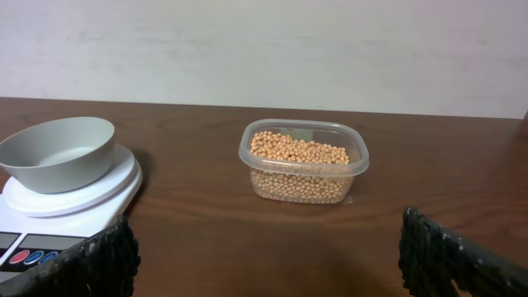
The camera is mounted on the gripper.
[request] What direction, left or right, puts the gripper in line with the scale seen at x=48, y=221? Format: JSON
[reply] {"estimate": "left"}
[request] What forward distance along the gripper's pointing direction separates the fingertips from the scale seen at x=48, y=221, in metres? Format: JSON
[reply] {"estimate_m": 0.155}
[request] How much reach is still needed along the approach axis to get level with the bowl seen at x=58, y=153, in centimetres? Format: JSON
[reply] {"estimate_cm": 25.0}
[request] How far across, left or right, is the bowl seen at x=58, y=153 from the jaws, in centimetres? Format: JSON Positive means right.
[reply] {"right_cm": -27.8}
